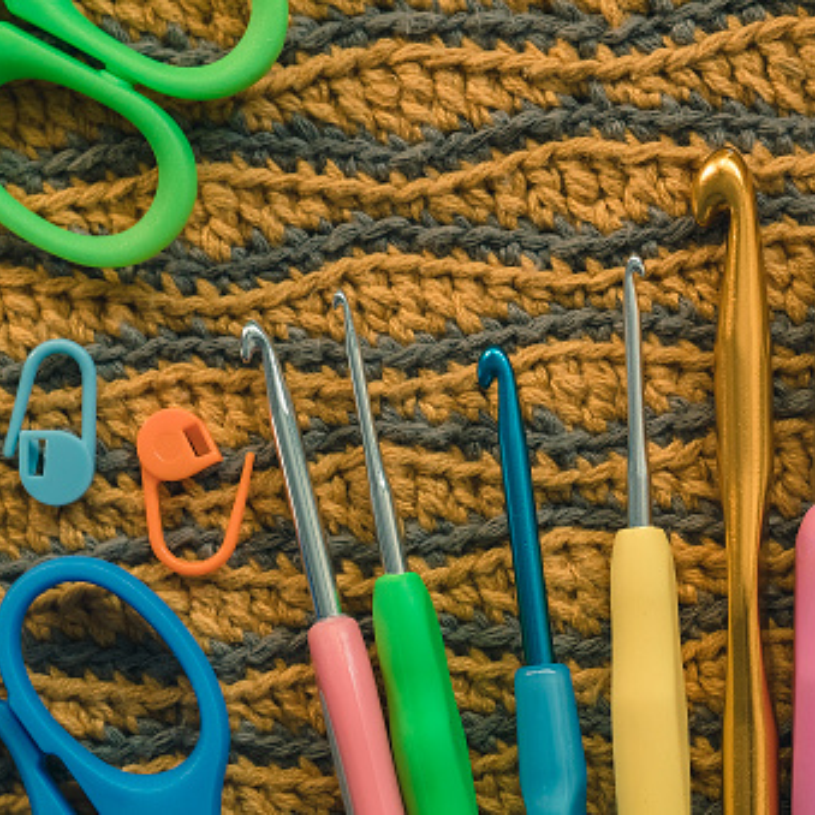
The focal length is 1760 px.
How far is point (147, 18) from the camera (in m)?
0.243
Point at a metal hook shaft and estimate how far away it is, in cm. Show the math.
Location: (294, 474)
Edges: (253, 320), (330, 616)
Apparent size = sqrt((330 - 253)**2 + (616 - 320)**2) = 306 px
Actual size ~ 4.0 cm
Depth = focal length * actual size / apparent size = 1760 * 4.0 / 306 = 23.0 cm
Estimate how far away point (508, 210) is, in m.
0.243
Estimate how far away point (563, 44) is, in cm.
24.5
